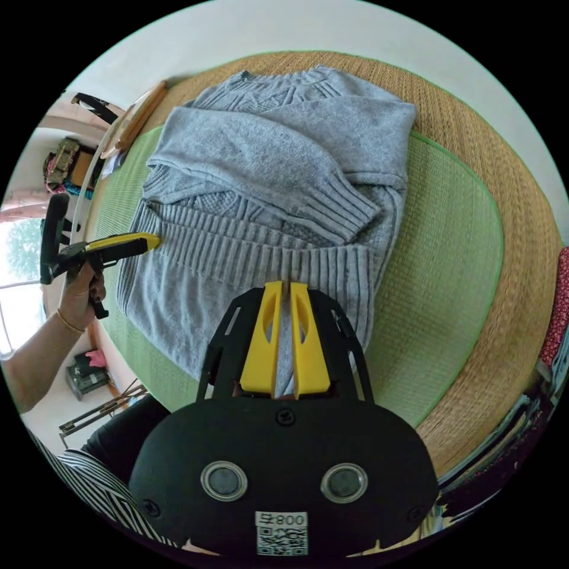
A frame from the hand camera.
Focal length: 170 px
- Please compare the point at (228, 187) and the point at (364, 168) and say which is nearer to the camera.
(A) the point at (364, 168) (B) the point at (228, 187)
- (A) the point at (364, 168)
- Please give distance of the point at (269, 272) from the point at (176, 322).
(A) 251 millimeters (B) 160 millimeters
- (B) 160 millimeters
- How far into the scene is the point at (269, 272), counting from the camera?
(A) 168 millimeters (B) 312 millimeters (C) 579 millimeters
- (A) 168 millimeters
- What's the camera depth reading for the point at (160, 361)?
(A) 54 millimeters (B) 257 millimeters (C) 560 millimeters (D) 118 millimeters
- (B) 257 millimeters
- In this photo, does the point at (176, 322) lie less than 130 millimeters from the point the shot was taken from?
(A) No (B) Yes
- (A) No
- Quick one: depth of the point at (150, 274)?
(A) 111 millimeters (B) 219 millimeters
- (B) 219 millimeters
